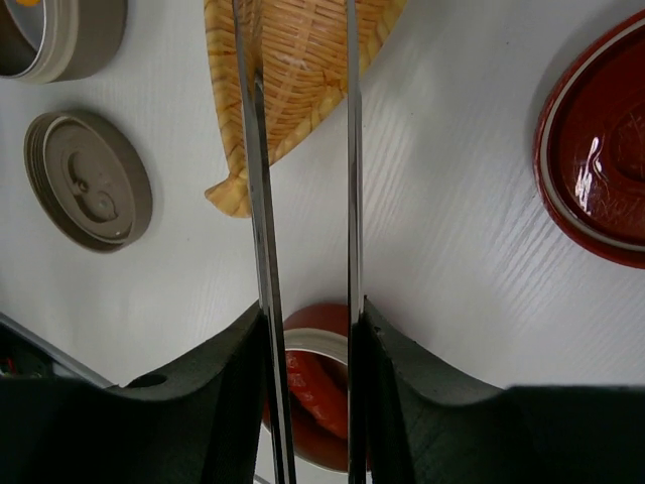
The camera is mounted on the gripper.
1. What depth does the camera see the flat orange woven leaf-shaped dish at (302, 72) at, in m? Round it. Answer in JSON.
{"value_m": 0.21}
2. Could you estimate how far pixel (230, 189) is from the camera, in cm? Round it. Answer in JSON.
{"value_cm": 21}
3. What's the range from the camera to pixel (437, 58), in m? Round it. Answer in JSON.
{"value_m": 0.20}
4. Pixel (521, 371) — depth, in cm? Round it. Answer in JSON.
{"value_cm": 25}
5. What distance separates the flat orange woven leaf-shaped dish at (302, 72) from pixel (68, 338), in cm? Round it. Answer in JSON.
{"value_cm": 43}
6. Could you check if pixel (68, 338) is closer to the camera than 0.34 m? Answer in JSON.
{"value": false}
